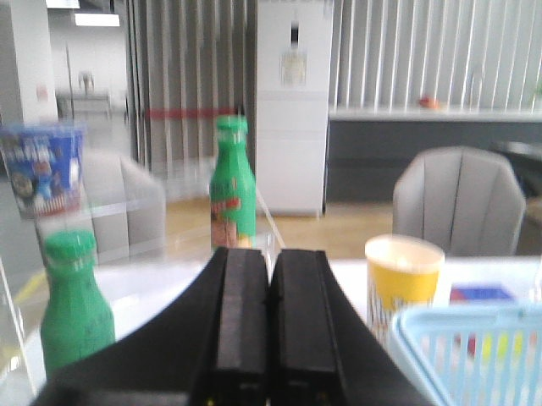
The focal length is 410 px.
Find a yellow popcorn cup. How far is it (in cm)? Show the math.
Pixel: (403, 264)
Opposite edges: (367, 289), (436, 287)
Span in pixels = √((436 − 367)² + (289 − 287)²) = 69 px
Real span ≈ 10.3 cm
Distance from the camera = focal length × real span / span in pixels = 410 × 10.3 / 69 = 61.2 cm
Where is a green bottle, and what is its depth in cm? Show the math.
Pixel: (232, 192)
Opposite edges: (211, 181), (254, 181)
Span in pixels = 254 − 211 = 43 px
Real span ≈ 6.0 cm
Distance from the camera = focal length × real span / span in pixels = 410 × 6.0 / 43 = 57.2 cm
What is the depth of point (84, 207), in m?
0.50
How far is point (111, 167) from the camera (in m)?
1.47
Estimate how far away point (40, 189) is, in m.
0.47
